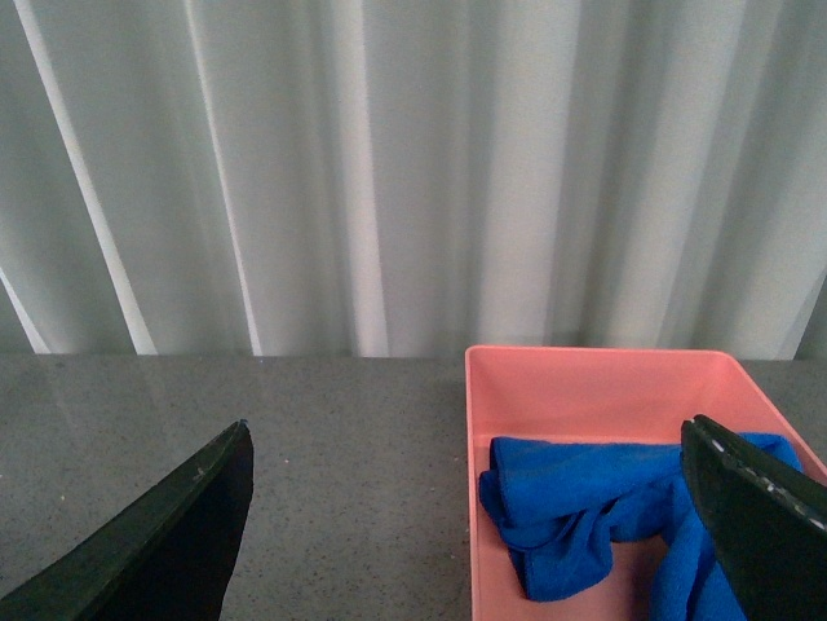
Lining up with the towel at (607, 511) — what's the left/right and up/down move for the gripper?
right by 13.4 centimeters / down by 24.2 centimeters

Give the distance from the end effector fingertips to the bin at (543, 375).
~41.4 centimeters

By how much should the gripper move forward to bring its tips level with the towel at (607, 511)?
~17.8 centimeters

